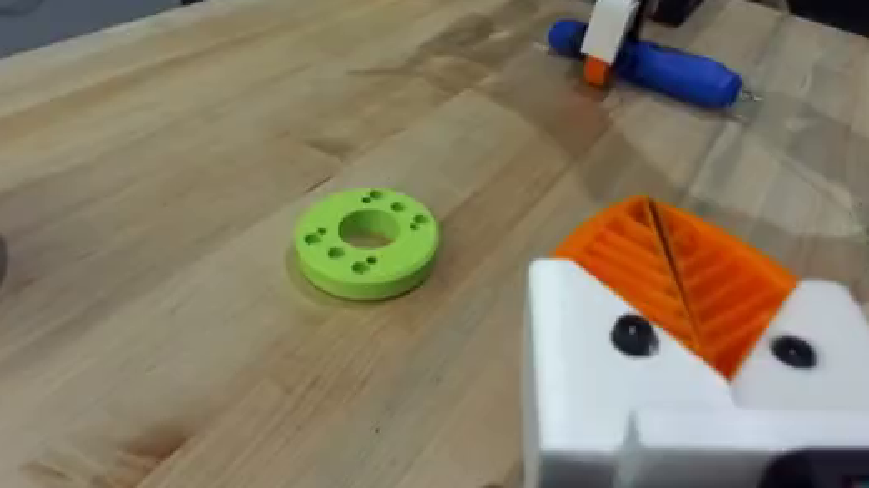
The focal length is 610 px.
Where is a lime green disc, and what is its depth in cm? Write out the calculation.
Pixel: (367, 232)
Endpoints: (295, 244), (438, 244)
Span in the image = 438 - 295 = 143 px
True span ≈ 8.6 cm
Depth = focal length × true span / span in the image = 610 × 8.6 / 143 = 36.7 cm
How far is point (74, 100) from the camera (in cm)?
48.3
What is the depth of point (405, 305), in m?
0.361
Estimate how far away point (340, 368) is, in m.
0.321
